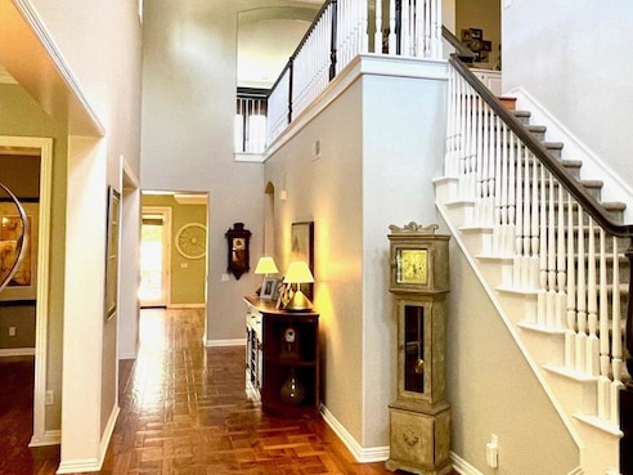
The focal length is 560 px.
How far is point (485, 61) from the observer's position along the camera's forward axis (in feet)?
24.4

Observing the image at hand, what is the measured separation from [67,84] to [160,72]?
599cm

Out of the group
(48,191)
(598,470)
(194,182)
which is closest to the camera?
(598,470)

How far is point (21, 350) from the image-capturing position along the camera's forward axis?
26.8 ft

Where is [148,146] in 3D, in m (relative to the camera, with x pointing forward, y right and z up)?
(8.49, -2.48, 1.36)

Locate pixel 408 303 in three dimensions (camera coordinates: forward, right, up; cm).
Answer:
(377, 62, -44)

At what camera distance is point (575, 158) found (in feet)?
14.2

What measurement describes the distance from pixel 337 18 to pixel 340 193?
1.72 m

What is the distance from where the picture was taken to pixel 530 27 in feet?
16.5

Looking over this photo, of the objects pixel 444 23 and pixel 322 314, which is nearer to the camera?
pixel 322 314

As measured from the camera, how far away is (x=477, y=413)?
3.51 metres

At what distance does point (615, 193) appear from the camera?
3.92 m

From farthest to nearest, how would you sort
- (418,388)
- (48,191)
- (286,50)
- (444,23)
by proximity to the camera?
(286,50) > (444,23) > (48,191) > (418,388)

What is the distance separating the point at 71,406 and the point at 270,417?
1.72 metres

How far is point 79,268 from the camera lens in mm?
4000

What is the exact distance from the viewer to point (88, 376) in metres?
4.00

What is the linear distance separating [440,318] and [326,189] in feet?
5.95

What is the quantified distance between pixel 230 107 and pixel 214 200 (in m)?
1.47

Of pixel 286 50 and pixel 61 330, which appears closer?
pixel 61 330

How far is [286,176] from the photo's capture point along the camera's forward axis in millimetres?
7079

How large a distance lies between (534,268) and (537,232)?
197 millimetres

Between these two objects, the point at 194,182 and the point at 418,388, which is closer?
the point at 418,388

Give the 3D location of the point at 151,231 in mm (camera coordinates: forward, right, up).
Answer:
(14233, -4069, 170)
